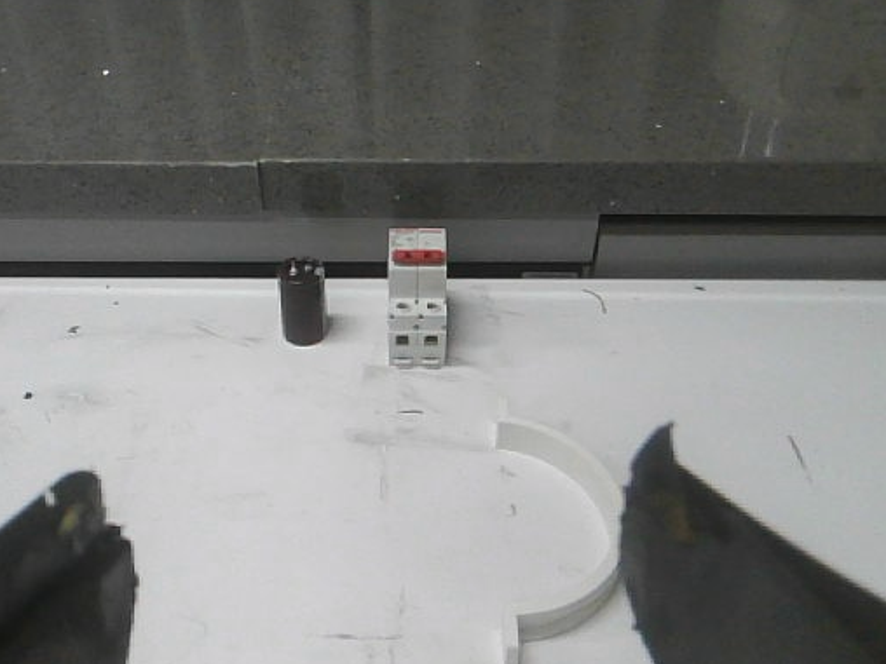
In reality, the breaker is 1.3 inches wide.
